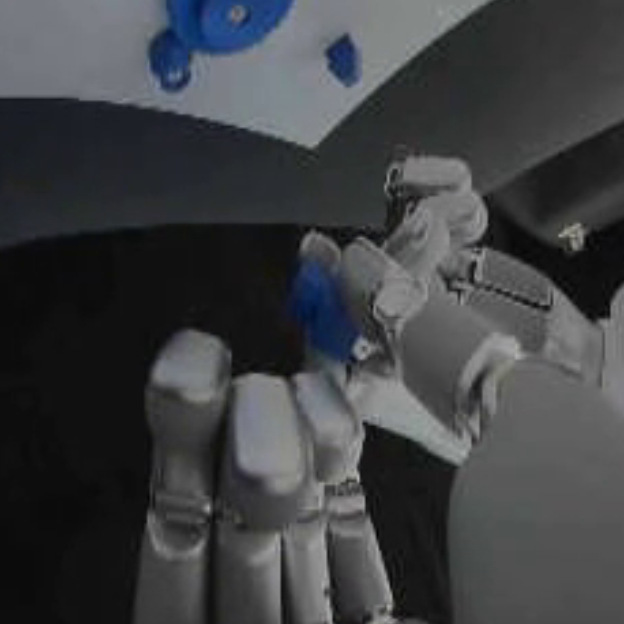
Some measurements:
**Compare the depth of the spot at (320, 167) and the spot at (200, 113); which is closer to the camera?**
The spot at (200, 113)

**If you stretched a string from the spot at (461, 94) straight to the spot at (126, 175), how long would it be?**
302 millimetres

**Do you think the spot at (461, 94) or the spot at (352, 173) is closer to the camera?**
The spot at (461, 94)

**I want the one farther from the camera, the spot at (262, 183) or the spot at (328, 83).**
The spot at (262, 183)

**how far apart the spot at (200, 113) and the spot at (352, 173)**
222 millimetres

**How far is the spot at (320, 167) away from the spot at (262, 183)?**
61 millimetres

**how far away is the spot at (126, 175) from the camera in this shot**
265 millimetres

